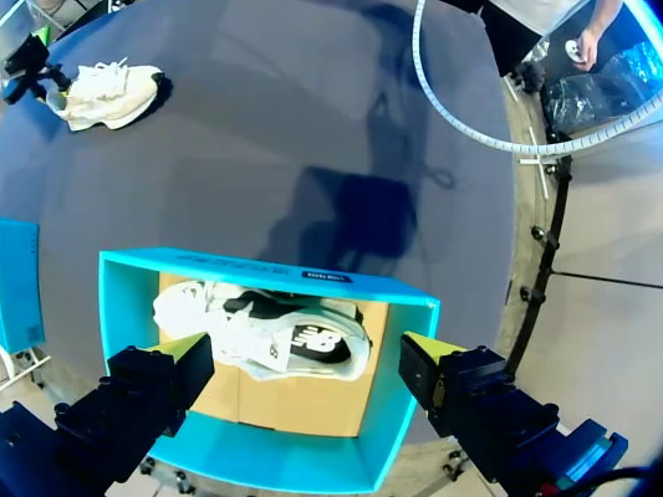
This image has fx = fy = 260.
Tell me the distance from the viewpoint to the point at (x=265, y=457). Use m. 0.294 m
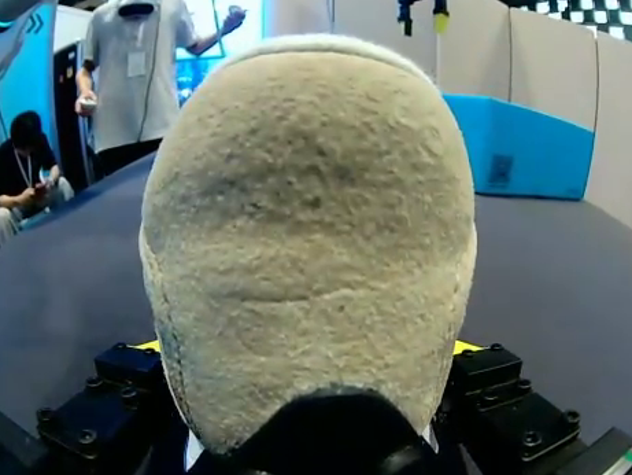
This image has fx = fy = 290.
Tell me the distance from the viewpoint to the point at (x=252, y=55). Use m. 0.050 m
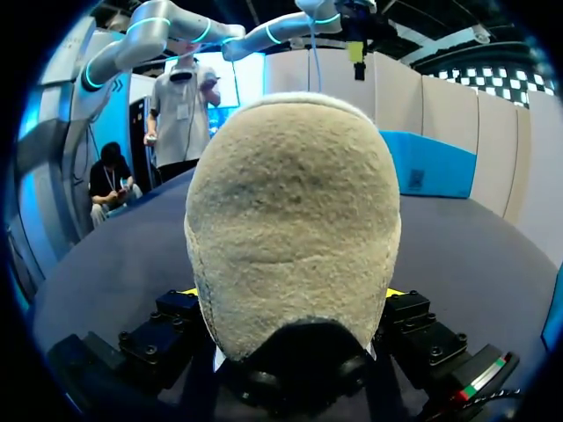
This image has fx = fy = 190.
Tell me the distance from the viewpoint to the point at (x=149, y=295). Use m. 0.115 m
